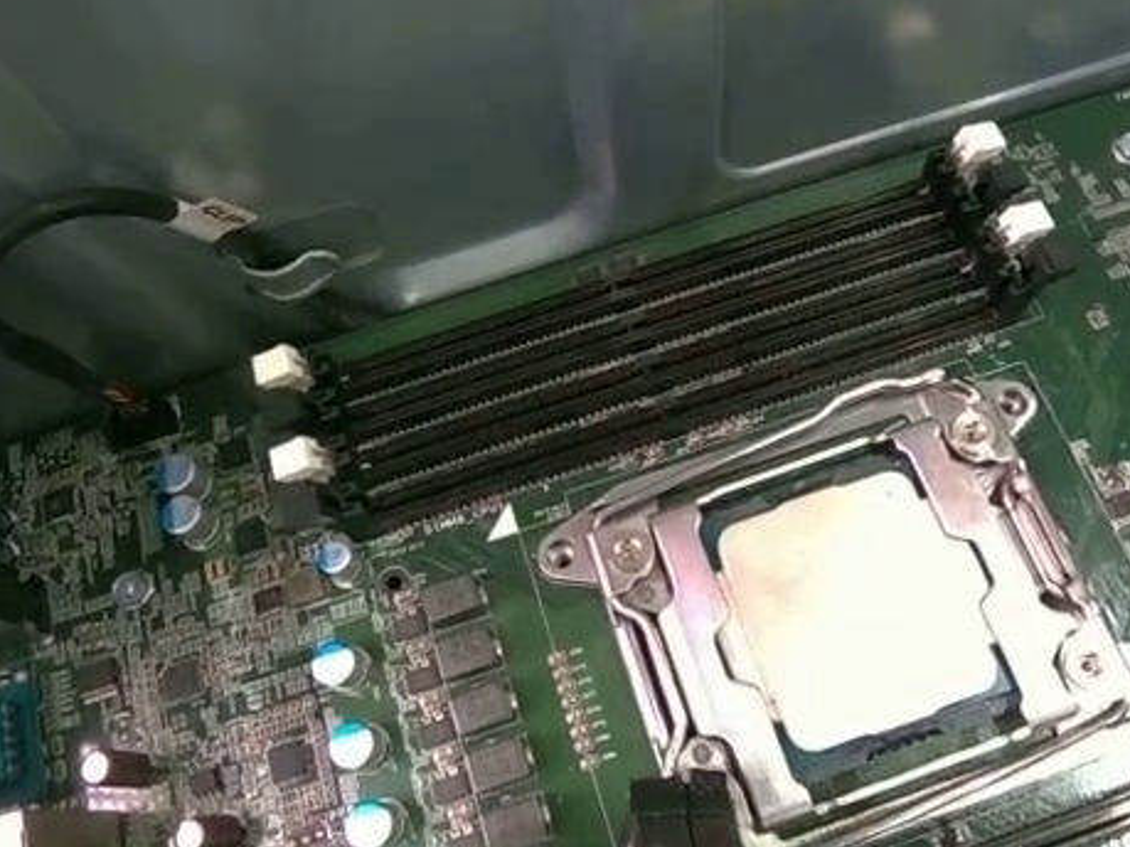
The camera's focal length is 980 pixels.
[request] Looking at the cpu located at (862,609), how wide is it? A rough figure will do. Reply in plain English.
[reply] Somewhere near 5cm.
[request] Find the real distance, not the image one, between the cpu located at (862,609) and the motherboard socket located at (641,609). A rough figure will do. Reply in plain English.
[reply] 4cm
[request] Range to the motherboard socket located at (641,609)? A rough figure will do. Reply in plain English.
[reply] Roughly 18cm.
